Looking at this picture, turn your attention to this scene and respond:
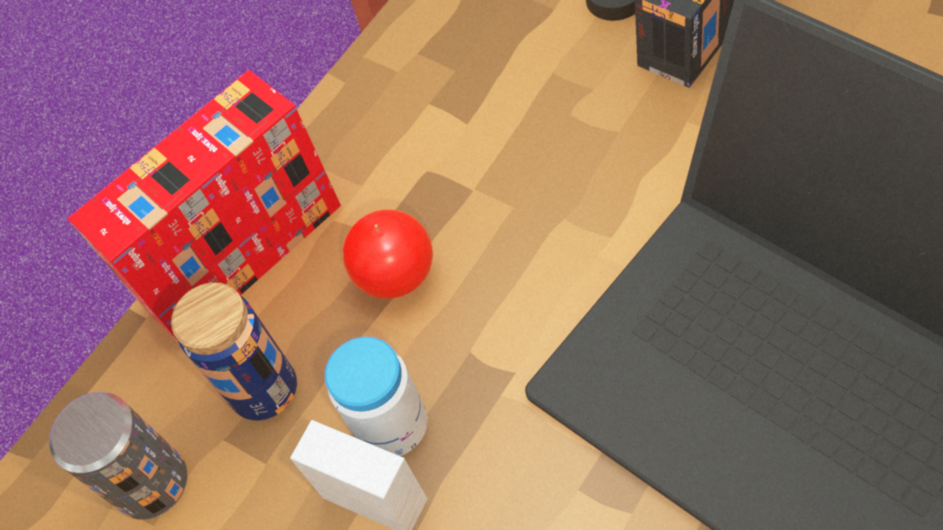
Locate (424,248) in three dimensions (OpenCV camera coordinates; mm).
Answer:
(-41, -14, 957)

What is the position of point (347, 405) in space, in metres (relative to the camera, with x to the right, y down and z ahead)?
(-0.094, 0.106, 0.828)

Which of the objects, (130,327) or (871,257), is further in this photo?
(130,327)

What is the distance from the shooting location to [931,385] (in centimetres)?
86.4

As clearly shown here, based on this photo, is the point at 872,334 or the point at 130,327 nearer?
the point at 872,334

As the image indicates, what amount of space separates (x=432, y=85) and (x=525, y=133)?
118 millimetres

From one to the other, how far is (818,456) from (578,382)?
0.646 ft

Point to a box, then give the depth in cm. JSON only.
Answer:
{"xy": [359, 477], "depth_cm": 81.2}

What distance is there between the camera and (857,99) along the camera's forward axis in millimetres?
818

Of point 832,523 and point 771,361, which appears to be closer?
point 832,523

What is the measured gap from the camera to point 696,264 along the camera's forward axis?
951 mm

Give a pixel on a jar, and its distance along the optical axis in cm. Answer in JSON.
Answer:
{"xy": [234, 350], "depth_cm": 84.8}

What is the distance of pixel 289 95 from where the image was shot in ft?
7.843

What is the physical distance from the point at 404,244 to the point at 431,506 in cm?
22.2

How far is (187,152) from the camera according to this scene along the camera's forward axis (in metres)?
0.918

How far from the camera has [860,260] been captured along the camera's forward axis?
0.890 meters

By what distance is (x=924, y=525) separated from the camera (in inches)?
31.98

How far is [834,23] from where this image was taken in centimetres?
107.9

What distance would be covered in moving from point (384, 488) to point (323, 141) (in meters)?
0.423
